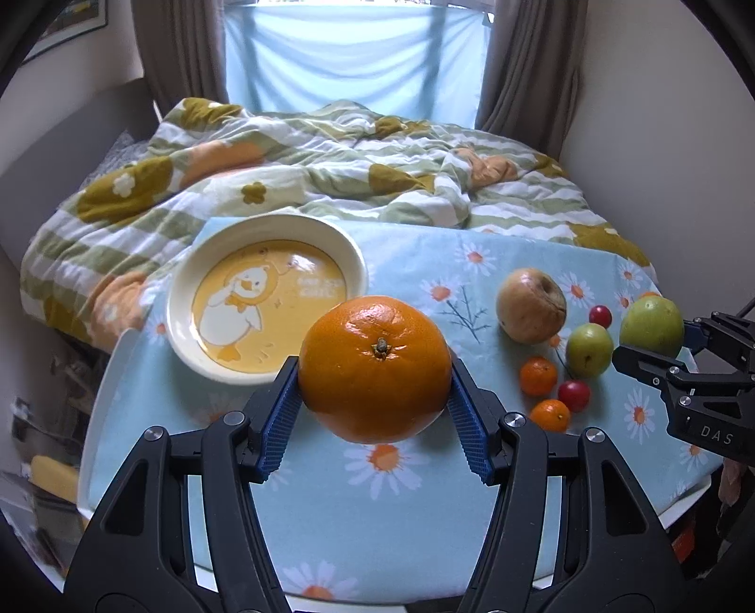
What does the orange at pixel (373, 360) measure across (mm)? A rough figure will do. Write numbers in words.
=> Fifty-two millimetres
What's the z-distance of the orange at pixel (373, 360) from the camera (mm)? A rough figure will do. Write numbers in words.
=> Eighty-eight millimetres
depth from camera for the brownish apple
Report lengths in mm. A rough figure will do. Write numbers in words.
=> Two hundred nineteen millimetres
